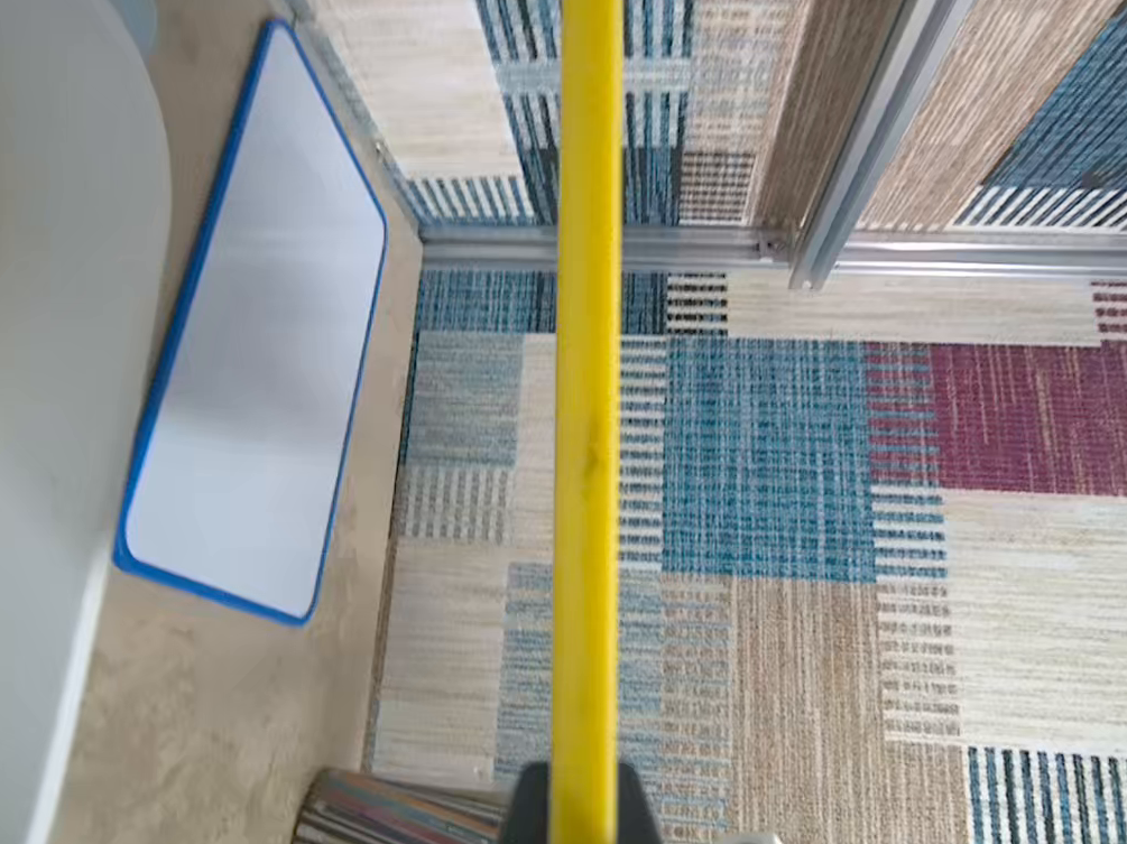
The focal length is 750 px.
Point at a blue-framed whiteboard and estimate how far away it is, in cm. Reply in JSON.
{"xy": [239, 458], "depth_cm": 40.0}
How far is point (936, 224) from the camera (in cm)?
71.4
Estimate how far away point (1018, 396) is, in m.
0.714
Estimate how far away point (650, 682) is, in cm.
67.6
